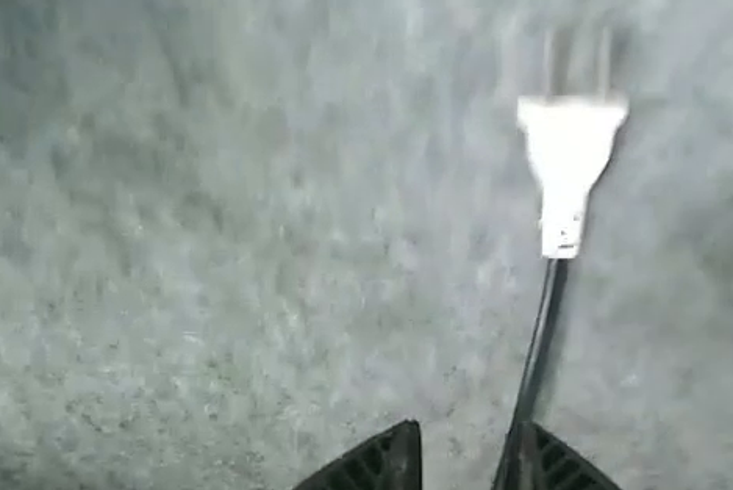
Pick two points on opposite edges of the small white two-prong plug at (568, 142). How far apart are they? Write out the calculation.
Actual size ~ 2.3 cm
Edge pixels: (519, 124), (610, 157)
Size in pixels = sqrt((610 - 519)**2 + (157 - 124)**2) = 97 px
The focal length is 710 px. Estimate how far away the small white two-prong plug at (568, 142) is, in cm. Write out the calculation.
Distance from the camera = focal length * actual size / size in pixels = 710 * 2.3 / 97 = 16.8 cm
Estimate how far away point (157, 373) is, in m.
0.199
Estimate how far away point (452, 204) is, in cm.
17.5
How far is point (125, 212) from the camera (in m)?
0.178
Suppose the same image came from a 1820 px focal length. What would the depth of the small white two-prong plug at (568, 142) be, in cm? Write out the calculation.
Distance from the camera = focal length * actual size / size in pixels = 1820 * 2.3 / 97 = 43.2 cm
